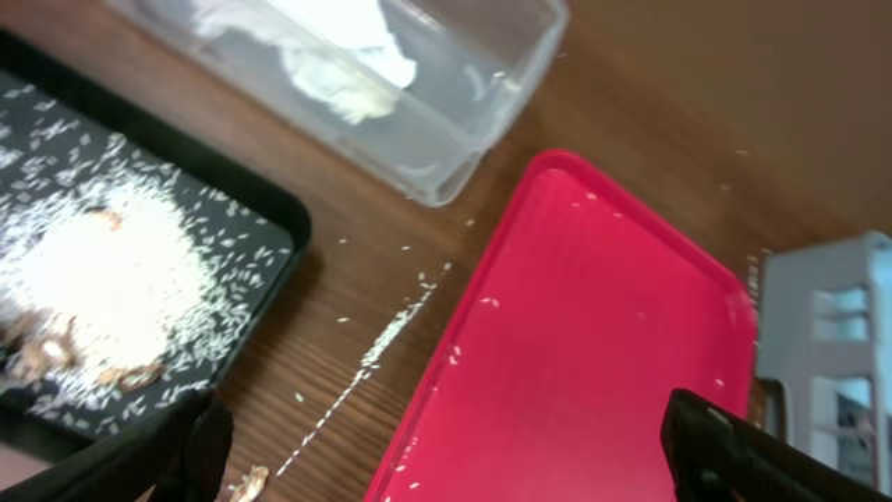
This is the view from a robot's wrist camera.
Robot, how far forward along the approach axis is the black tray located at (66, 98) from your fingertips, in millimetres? Around 243 millimetres forward.
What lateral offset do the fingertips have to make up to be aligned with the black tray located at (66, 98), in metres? Just about 0.255 metres left.
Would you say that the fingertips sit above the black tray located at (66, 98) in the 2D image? No.
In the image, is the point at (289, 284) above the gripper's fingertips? Yes.
